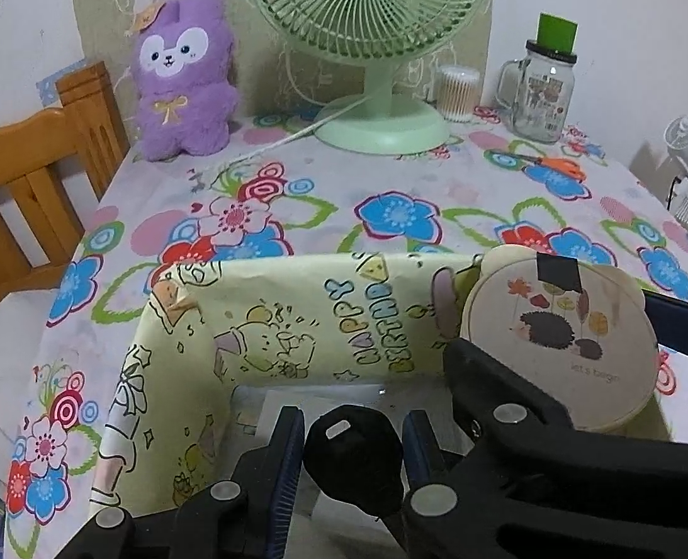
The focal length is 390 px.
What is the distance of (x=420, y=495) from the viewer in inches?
2.14

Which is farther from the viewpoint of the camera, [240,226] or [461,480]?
[240,226]

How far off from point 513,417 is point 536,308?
0.211 feet

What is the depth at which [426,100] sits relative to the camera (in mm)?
550

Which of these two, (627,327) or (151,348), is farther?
(151,348)

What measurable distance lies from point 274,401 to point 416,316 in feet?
0.308

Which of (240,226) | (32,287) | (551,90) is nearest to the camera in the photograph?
(240,226)

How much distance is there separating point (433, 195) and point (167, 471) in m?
0.326

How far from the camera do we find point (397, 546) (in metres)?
0.151

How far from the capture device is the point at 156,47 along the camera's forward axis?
0.368 meters

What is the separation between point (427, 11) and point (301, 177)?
21.0cm

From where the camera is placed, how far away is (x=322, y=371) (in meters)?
0.194

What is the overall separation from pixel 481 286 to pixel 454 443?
3.66 inches

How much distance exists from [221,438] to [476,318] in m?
0.141

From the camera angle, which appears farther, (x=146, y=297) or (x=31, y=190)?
(x=31, y=190)

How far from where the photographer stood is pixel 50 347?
243mm

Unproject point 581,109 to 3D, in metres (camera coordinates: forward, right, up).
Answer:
(0.592, 0.452, 0.341)

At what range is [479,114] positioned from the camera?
0.539 meters

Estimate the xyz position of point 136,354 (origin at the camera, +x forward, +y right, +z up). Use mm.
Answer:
(123, -75, -25)

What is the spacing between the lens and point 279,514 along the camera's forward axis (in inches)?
2.90

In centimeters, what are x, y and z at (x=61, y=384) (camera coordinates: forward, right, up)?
(21.8, -20.6, -7.0)

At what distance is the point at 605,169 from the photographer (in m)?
0.439

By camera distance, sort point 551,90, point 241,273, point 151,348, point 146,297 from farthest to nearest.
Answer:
point 551,90
point 146,297
point 241,273
point 151,348
